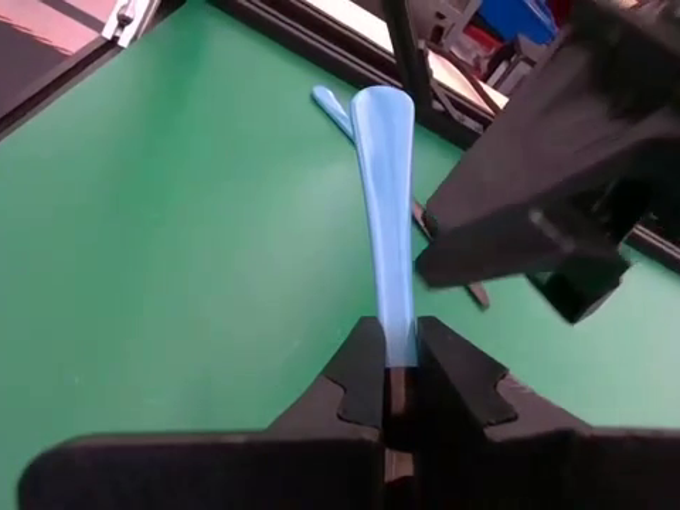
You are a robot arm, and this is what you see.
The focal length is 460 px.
### From where this photo was taken, how far away is the spot at x=33, y=344?
A: 27.4 cm B: 18.9 cm
B: 18.9 cm

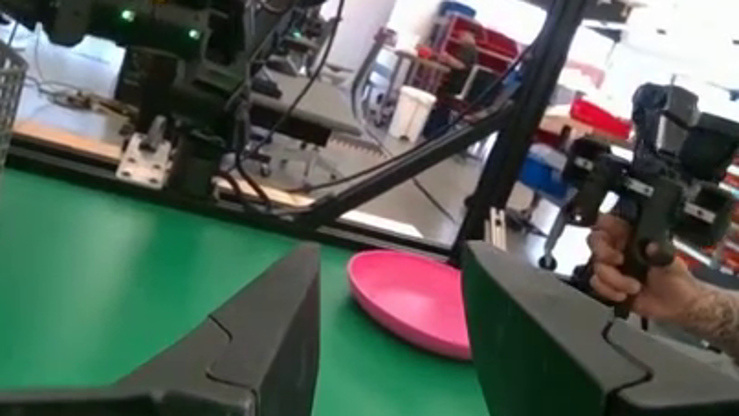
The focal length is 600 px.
### From where this photo was taken, how far away is the spot at x=365, y=317?
A: 12.3 cm B: 58.6 cm C: 26.9 cm D: 127.9 cm
B: 58.6 cm

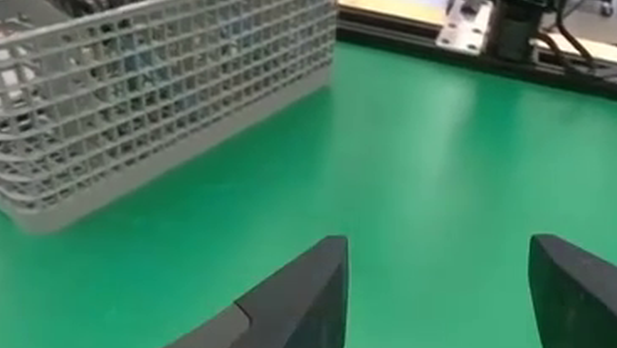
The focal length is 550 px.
### From where this photo was taken, how far away is the spot at x=78, y=2?
A: 35.0 cm B: 11.8 cm C: 20.4 cm D: 6.9 cm
A: 35.0 cm

